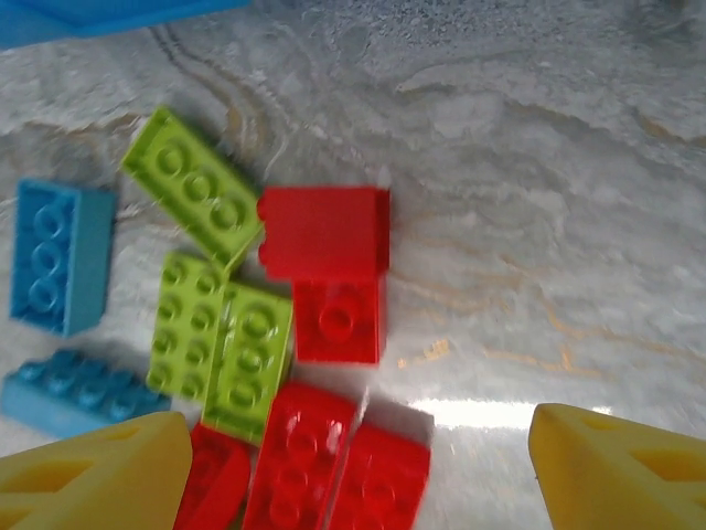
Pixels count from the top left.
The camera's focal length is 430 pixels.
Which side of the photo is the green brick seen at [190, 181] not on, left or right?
Right.

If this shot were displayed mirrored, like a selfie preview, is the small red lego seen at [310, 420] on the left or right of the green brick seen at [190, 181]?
Left.

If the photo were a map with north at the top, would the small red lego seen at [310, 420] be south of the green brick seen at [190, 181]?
Yes.

